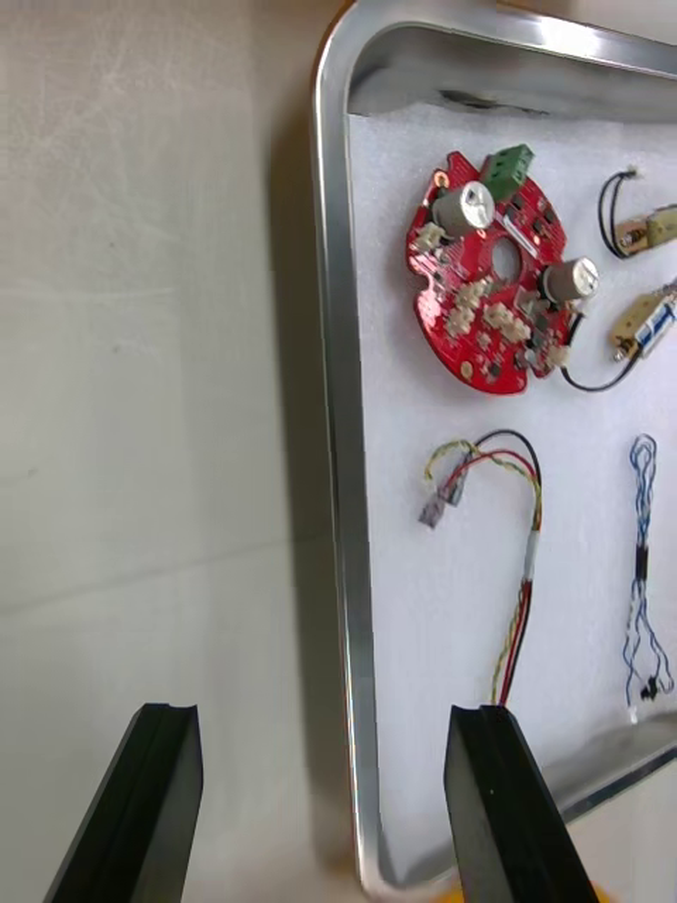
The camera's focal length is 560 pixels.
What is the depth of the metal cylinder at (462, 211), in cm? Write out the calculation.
Actual size ~ 2.1 cm
Opposite edges: (437, 222), (493, 198)
Size in the image = sqrt((493 - 437)**2 + (222 - 198)**2) = 61 px
Depth = focal length * actual size / size in the image = 560 * 2.1 / 61 = 19.3 cm
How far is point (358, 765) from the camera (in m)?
0.214
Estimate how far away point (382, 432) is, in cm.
22.4
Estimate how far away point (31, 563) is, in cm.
17.1
